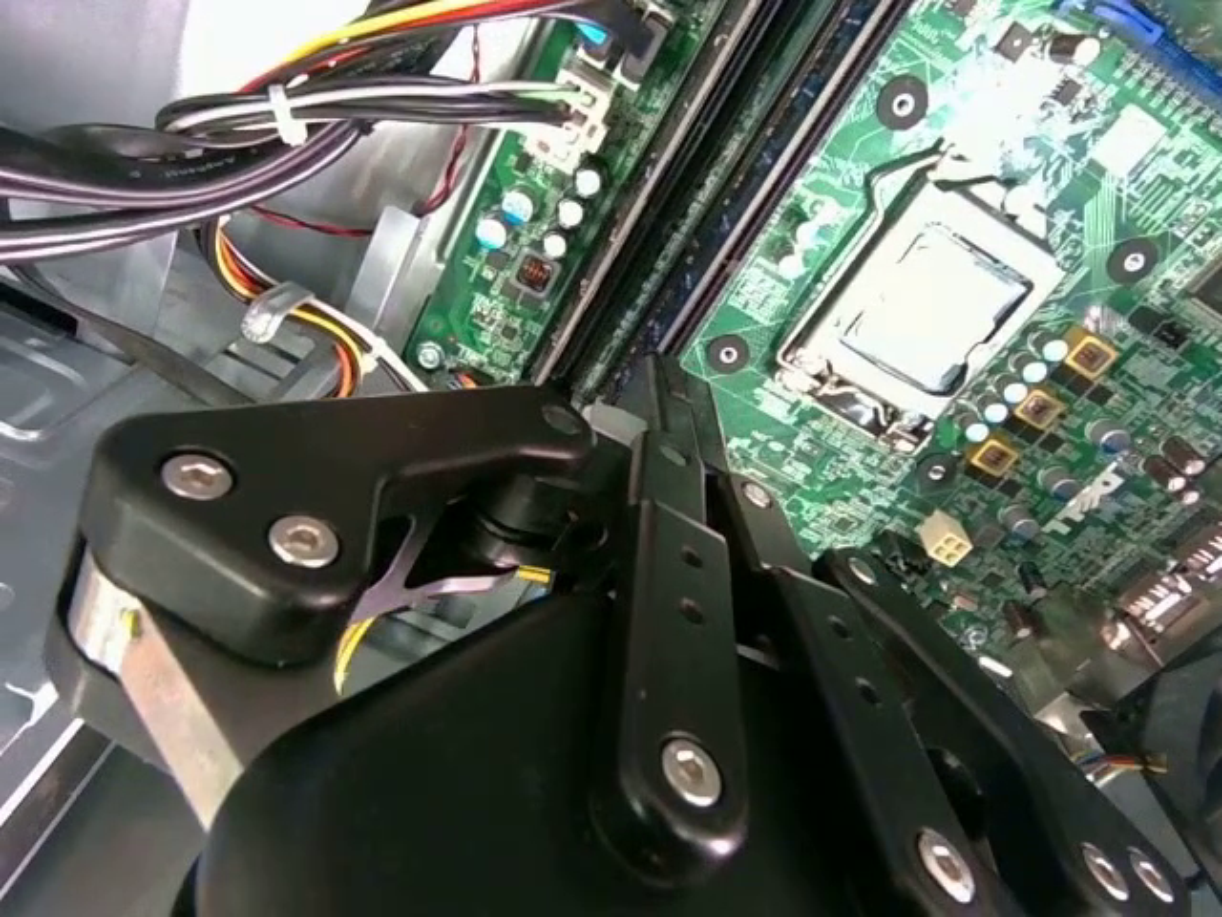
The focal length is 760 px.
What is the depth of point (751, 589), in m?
0.108
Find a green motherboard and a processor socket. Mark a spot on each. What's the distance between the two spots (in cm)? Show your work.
Green motherboard: pixel (957, 352), depth ≈ 20.3 cm
Processor socket: pixel (944, 276), depth ≈ 19.3 cm
Difference in the image plane ≈ 2.0 cm
Depth difference = 20.3 - 19.3 = 1.0 cm
Straight-line distance = √(difference in the image plane² + depth difference²) = √(2.0² + 1.0²) = 2.2 cm
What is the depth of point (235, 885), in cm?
4.9
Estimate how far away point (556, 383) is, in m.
0.212
